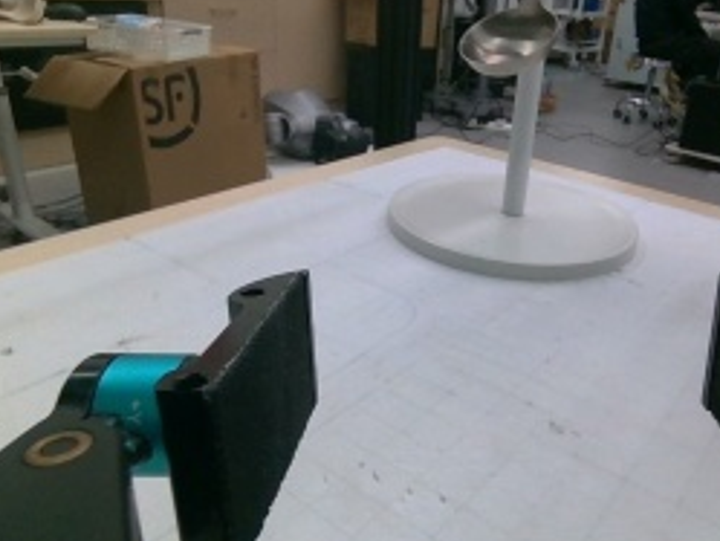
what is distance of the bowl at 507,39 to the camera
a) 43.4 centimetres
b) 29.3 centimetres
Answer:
a
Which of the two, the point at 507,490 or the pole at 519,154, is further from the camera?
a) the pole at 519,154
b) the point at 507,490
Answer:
a
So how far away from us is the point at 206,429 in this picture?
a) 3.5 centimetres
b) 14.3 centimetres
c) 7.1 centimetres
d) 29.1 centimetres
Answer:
c
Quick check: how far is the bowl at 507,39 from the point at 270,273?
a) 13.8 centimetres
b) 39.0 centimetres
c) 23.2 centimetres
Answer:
c
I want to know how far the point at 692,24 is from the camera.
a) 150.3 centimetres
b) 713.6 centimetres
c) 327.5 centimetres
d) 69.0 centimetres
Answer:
c
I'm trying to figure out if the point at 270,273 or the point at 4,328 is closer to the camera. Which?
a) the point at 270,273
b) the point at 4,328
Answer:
b
